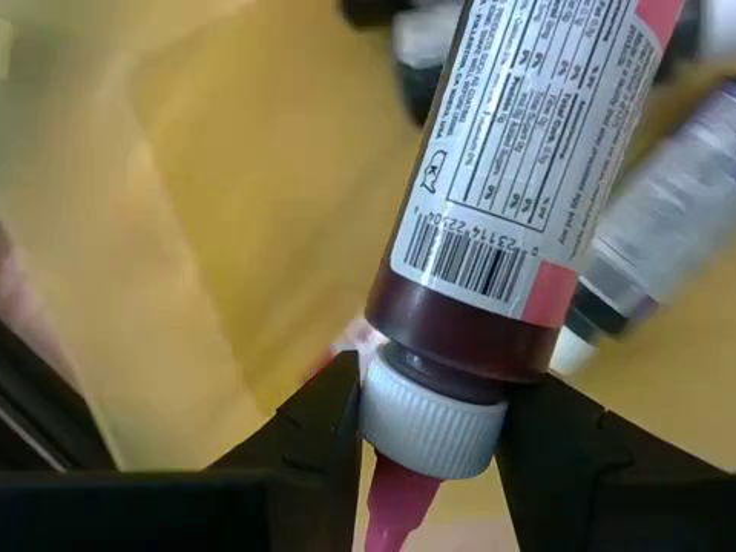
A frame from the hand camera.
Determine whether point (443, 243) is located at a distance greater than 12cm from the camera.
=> nope
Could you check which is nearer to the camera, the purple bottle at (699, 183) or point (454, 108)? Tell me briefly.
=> Point (454, 108).
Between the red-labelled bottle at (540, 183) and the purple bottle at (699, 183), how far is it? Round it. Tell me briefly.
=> Straight line: 8cm.
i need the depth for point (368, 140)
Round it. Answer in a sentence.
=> Point (368, 140) sits about 19cm away.
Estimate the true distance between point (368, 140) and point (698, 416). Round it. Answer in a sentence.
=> It comes to 16cm.
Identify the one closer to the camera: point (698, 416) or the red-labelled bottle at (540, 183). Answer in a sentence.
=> It's the red-labelled bottle at (540, 183).
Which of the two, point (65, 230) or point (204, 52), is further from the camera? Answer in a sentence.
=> Point (65, 230) is more distant.
